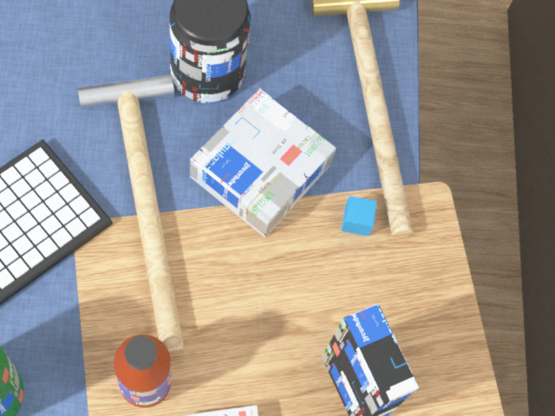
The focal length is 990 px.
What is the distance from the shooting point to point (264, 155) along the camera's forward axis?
3.664ft

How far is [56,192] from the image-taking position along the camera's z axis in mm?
1117

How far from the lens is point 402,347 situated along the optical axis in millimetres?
1100

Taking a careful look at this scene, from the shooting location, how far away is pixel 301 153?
1.12 metres

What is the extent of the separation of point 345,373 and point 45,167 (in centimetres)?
41.2

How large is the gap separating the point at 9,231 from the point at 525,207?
3.561 feet

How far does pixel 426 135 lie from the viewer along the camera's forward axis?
194.8 cm

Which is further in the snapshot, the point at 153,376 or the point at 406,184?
the point at 406,184

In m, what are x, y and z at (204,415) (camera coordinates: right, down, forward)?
(-0.076, 0.215, 1.026)

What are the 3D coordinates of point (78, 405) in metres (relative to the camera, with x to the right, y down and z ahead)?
(-0.210, 0.208, 1.046)

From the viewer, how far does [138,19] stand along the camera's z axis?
4.033 feet

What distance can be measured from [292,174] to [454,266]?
0.717ft

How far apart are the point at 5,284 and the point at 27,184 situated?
0.12 meters

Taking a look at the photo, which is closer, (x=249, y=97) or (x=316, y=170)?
(x=316, y=170)

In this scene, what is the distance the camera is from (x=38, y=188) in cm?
111.4

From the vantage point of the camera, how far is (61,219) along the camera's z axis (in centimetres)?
110.2
